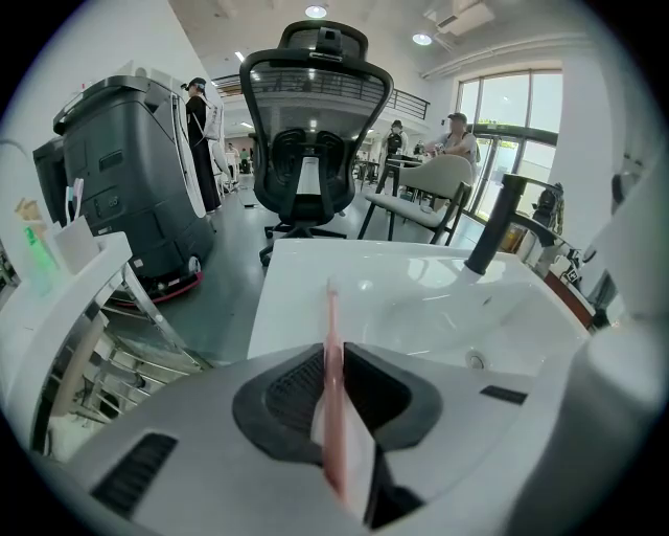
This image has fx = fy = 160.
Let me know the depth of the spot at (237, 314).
621 mm.
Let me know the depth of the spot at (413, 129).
3758 mm.
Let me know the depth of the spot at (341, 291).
168 mm.
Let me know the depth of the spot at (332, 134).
527 mm.
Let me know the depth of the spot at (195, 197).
731 mm.
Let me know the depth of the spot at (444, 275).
208 mm.
